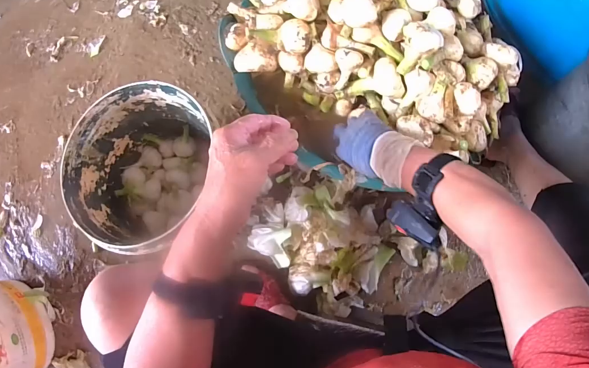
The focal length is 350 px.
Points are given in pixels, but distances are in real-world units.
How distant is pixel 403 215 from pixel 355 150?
0.449 ft

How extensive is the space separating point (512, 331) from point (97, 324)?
399mm

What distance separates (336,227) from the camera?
0.628m

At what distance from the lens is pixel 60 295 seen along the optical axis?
2.056 ft

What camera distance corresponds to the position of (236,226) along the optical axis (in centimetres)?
29.5

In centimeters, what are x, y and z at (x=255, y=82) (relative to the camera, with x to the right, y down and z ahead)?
(-6.5, -17.6, 58.2)

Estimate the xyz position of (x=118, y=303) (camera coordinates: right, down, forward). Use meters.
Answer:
(-0.180, 0.119, 0.306)

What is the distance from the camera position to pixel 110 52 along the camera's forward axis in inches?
29.37

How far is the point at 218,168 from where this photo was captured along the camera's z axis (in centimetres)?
29.7

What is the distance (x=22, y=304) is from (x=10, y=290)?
0.044 m

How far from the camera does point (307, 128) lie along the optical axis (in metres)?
0.573

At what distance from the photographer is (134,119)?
56.7 cm

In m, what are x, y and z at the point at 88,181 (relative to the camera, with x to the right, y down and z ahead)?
(-0.344, -0.013, 0.510)

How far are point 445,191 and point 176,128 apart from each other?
526 millimetres

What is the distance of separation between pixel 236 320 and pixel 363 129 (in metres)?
0.330

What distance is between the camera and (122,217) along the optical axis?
1.946 ft

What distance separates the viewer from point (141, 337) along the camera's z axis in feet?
0.877
